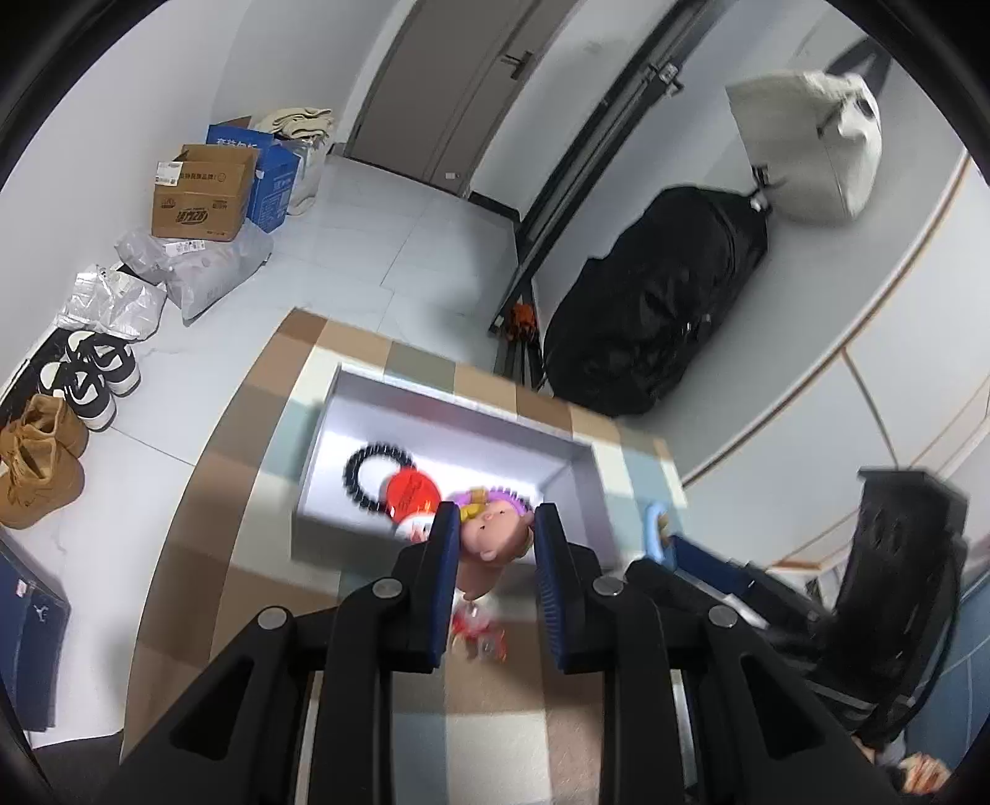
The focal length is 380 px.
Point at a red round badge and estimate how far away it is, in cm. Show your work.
Location: (410, 493)
Endpoints: (402, 468), (416, 513)
Size in pixels = sqrt((416 - 402)^2 + (513 - 468)^2) = 47 px
Physical size ≈ 3.0 cm
Distance = focal length * physical size / size in pixels = 380 * 3.0 / 47 = 24.3 cm
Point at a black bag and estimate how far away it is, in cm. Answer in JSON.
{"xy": [641, 308], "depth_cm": 49.6}
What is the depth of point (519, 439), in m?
0.26
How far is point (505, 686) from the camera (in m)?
0.19
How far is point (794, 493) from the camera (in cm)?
58.4
